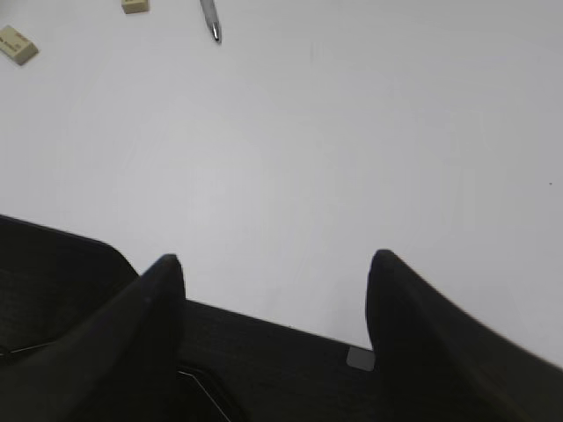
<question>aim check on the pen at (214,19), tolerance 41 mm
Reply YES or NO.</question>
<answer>NO</answer>
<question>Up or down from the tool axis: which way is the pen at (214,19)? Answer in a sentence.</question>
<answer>Move the gripper up.</answer>
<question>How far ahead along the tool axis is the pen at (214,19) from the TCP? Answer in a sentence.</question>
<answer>I'd say 319 mm.</answer>
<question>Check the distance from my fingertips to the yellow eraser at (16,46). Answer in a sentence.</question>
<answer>It's 369 mm.</answer>
